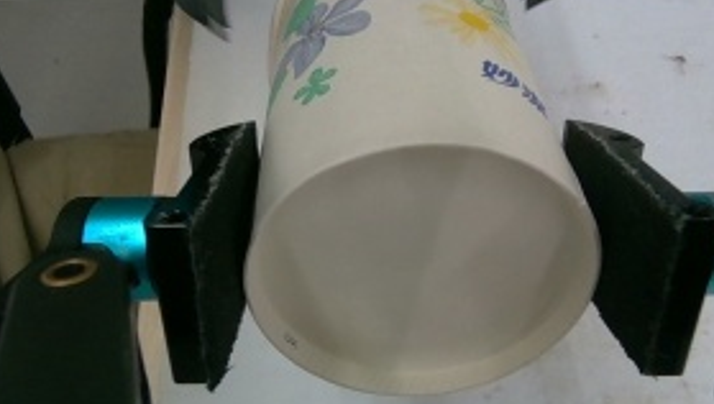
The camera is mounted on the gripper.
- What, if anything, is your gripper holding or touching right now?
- My gripper is holding a paper cup with a floral print between its two jaws.
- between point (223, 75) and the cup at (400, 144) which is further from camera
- I'd go with point (223, 75).
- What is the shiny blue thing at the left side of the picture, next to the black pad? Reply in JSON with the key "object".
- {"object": "metallic blue part of the gripper"}
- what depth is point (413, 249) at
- About 78 mm.
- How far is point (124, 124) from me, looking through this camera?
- Close to 1062 mm.
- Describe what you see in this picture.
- A white paper cup decorated with flowers sits between two black gripper jaws with its base facing the camera, above a pale, slightly marked surface.
